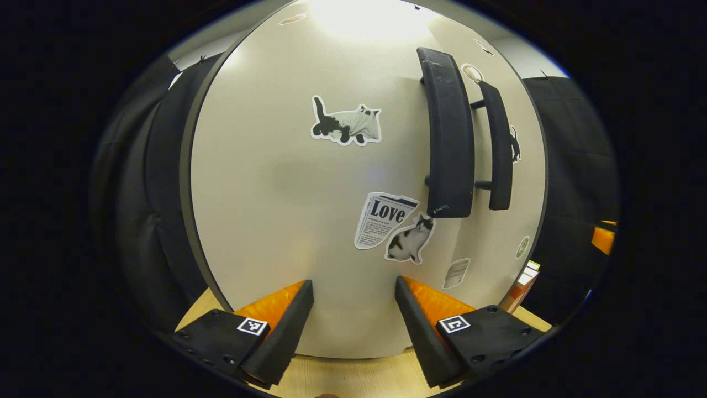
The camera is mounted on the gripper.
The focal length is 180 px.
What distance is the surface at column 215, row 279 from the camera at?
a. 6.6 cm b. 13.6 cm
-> b.
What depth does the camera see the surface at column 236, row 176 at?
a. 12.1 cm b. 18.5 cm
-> a.
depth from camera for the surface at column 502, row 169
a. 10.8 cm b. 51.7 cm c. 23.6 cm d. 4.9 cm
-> a.
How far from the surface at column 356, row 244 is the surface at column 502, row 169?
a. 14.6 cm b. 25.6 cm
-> a.
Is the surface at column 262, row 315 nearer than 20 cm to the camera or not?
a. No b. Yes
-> b.
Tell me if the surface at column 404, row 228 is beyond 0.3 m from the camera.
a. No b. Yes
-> a.
